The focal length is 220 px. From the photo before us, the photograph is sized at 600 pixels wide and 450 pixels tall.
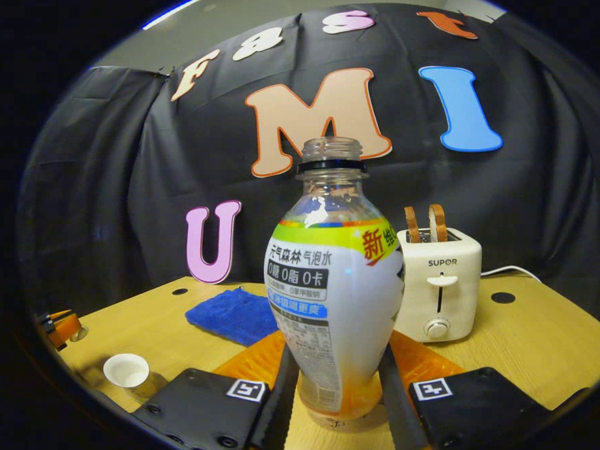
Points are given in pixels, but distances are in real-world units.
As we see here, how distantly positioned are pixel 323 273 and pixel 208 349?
38.2cm

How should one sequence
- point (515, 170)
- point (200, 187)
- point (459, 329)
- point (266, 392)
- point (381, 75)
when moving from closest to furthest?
1. point (266, 392)
2. point (459, 329)
3. point (515, 170)
4. point (381, 75)
5. point (200, 187)

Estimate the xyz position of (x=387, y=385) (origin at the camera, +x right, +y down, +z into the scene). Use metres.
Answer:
(0.034, 0.082, 0.066)

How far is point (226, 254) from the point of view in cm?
70.2

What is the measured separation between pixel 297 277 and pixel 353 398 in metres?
0.100

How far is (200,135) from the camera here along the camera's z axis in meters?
0.730

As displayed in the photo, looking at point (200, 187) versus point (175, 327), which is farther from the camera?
point (200, 187)

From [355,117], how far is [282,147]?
0.730ft

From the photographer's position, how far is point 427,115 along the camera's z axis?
0.411 m

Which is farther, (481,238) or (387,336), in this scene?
(481,238)

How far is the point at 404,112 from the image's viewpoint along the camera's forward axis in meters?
0.435

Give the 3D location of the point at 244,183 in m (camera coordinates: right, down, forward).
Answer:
(-0.179, -0.148, 0.669)

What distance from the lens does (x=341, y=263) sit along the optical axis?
0.236ft

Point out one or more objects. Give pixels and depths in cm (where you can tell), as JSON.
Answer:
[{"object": "uncapped water bottle", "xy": [333, 290]}, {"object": "white toaster", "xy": [438, 290], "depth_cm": 23.9}]

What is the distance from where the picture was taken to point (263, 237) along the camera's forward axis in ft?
2.211

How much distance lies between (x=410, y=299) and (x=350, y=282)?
261 mm

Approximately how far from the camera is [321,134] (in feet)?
1.744

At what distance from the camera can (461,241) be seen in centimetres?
23.6
